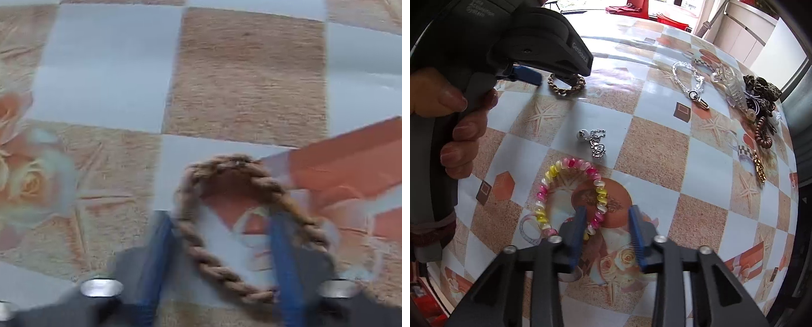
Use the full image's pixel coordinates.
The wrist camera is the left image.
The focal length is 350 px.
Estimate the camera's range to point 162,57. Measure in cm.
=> 15.0 centimeters
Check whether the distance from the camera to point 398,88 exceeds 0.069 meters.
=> yep
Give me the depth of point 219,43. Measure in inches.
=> 5.9 inches
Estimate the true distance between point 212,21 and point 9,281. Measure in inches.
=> 5.8 inches
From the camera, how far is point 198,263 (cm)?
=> 12.7 centimeters
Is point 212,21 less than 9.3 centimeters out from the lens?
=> nope
